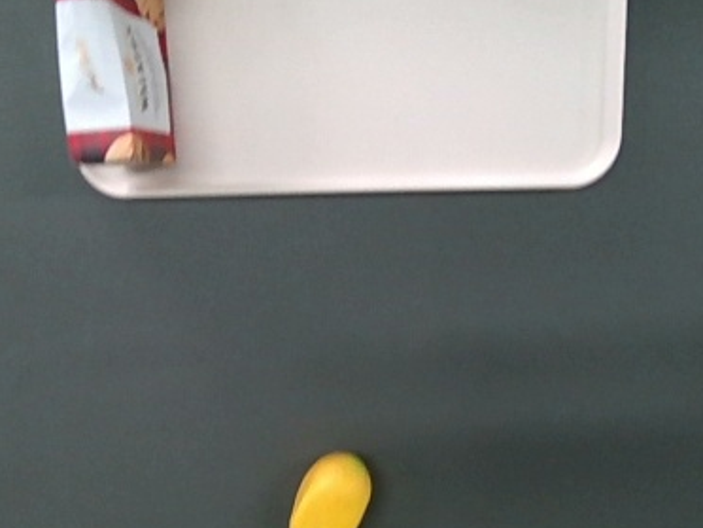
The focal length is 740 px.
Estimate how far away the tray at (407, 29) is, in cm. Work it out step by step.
True span ≈ 30.6 cm
Opposite edges: (169, 28), (624, 28)
Span in pixels = 624 − 169 = 455 px
Distance = focal length × true span ÷ span in pixels = 740 × 30.6 ÷ 455 = 49.8 cm
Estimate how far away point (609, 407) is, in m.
0.544
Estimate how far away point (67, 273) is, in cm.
52.3
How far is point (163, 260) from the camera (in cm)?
52.2
